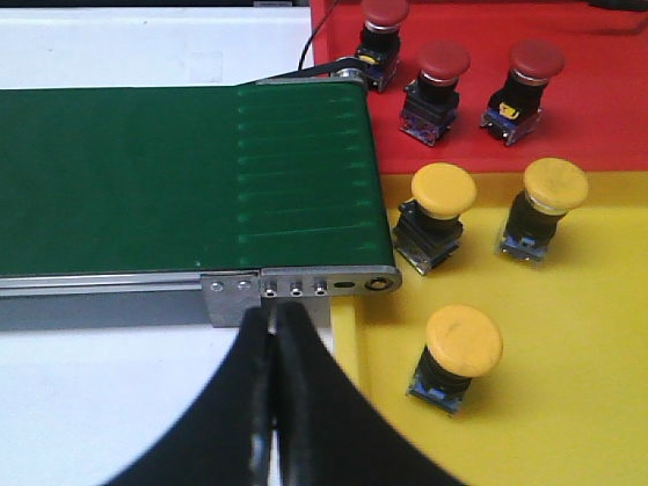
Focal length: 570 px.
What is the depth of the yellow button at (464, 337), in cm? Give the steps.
Physical size ≈ 3.5 cm
Edges: (449, 370), (478, 311)
Size in pixels = √((478 - 449)² + (370 - 311)²) = 66 px
Depth = focal length × physical size / size in pixels = 570 × 3.5 / 66 = 30.2 cm
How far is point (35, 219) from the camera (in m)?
0.339
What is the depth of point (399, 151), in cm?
45.7
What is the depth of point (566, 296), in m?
0.380
